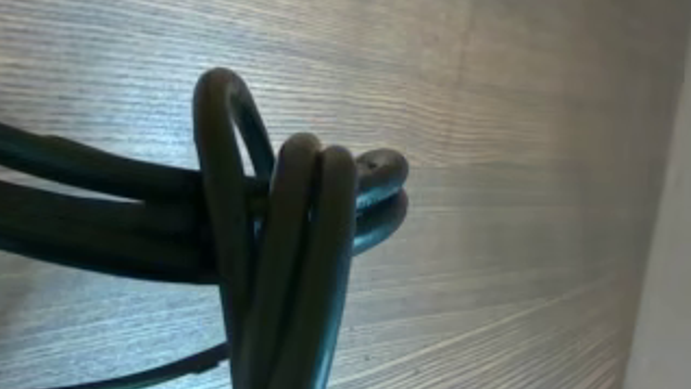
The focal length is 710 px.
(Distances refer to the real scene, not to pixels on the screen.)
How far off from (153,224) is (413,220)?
336 mm

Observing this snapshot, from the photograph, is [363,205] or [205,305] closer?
[363,205]

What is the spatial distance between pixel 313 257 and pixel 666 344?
82.2 cm

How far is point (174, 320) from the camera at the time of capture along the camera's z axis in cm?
28.5

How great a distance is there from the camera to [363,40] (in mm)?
351

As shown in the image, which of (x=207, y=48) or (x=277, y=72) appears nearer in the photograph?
(x=207, y=48)

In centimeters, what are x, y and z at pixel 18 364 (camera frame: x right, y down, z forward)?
(-11.3, 5.9, 23.2)

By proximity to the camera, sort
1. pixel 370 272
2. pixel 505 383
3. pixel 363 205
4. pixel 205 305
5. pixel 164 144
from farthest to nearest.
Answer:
pixel 505 383
pixel 370 272
pixel 205 305
pixel 164 144
pixel 363 205

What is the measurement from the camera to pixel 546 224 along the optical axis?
22.49 inches

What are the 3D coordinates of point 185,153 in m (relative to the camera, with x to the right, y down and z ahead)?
(-0.064, -0.016, 0.275)

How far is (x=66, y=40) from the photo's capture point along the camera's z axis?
0.742 feet

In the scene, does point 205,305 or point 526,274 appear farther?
point 526,274

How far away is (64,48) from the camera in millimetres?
226

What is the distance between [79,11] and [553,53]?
381 mm

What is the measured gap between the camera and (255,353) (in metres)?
0.075

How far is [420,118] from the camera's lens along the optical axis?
40.4 cm

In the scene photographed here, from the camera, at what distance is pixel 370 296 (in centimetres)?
39.7

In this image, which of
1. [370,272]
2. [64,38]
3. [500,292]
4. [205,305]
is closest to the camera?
[64,38]

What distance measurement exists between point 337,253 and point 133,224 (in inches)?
1.01

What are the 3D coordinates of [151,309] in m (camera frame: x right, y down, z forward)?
(-0.078, 0.046, 0.275)

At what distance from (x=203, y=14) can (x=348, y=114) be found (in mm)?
104

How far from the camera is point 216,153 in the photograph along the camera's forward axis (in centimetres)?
9.2
